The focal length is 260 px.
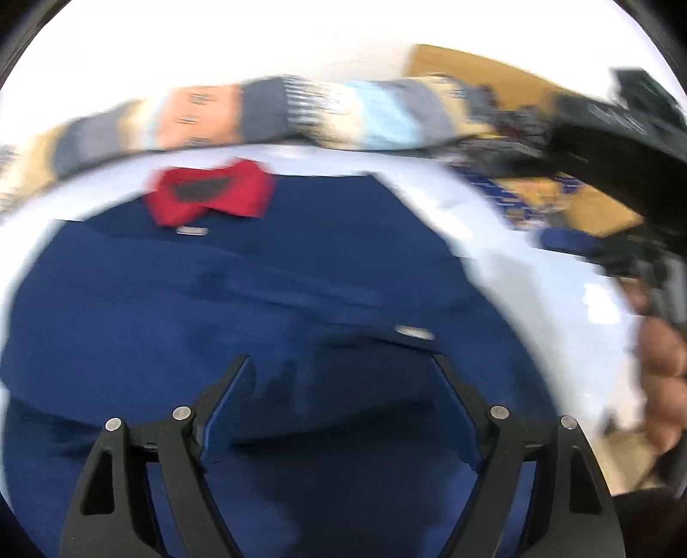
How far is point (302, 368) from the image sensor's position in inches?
7.14

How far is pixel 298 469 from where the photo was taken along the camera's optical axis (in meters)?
0.130

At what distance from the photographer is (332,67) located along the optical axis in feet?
2.744

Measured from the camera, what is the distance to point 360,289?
23.9cm

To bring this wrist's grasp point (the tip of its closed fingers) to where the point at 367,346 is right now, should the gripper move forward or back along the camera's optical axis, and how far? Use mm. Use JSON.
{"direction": "forward", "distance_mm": 71}

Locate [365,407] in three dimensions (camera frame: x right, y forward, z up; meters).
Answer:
(0.016, 0.168, -0.082)

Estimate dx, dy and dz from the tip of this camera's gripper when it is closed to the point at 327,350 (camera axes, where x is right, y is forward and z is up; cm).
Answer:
(-1.1, 6.5, -1.2)

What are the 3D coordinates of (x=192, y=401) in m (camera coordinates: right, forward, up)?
(-0.101, 0.146, -0.077)

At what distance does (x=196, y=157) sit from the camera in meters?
0.414

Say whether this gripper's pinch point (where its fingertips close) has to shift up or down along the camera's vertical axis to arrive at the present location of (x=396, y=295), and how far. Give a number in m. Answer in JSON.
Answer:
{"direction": "up", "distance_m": 0.028}

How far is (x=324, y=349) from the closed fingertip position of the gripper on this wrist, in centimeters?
6.7

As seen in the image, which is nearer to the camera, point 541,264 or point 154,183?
point 154,183

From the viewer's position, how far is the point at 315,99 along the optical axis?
17.90 inches

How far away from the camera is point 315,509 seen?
0.113 metres

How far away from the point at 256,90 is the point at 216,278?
1.529 feet

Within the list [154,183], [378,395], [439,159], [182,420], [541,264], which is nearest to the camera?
[182,420]

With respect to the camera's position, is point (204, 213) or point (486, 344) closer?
point (486, 344)

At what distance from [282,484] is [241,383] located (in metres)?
0.086

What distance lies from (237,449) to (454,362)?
0.592 feet

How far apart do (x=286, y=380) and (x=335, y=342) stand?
1.90 inches

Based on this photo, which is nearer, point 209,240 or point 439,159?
point 209,240

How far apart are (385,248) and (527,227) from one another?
16.01 inches

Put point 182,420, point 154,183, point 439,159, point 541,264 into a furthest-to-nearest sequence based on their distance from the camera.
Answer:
point 439,159 → point 541,264 → point 154,183 → point 182,420

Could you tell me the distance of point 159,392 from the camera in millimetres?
142

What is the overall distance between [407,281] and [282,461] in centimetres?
19.4

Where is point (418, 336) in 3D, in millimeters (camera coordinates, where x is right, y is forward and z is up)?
(65, 214, -41)

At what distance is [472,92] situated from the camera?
0.495 m
